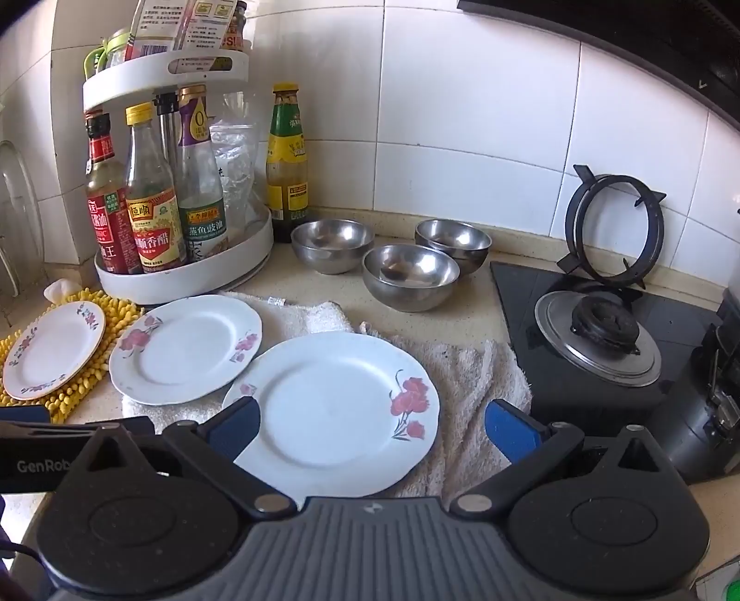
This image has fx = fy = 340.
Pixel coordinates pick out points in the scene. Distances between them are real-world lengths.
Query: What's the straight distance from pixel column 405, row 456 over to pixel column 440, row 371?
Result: 110 mm
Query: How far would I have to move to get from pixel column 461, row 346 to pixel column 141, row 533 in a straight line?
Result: 349 mm
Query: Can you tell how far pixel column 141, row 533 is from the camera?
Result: 39 mm
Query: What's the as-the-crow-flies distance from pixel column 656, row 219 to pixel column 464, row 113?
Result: 389 mm
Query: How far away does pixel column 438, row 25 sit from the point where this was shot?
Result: 386 mm
